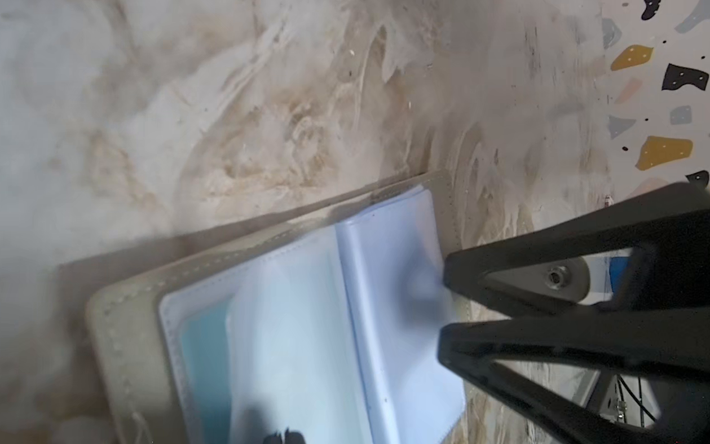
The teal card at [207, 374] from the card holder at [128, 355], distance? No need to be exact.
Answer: 2 cm
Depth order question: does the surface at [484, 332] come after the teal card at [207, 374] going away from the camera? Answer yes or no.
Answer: yes
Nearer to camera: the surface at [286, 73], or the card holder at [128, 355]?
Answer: the card holder at [128, 355]
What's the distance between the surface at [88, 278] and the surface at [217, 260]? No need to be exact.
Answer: 3 cm
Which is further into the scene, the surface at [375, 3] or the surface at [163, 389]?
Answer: the surface at [375, 3]
